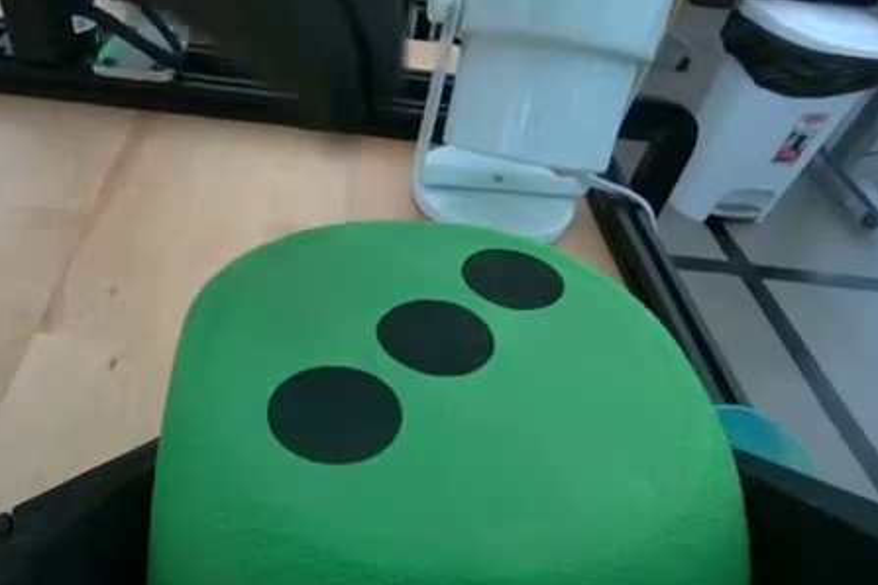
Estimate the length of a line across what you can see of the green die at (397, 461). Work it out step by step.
Real span ≈ 7.3 cm
Endpoints: (160, 461), (731, 461)
Span in pixels = 731 - 160 = 571 px
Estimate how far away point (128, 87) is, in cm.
42.3
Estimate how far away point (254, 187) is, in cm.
38.7
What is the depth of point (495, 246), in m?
0.101
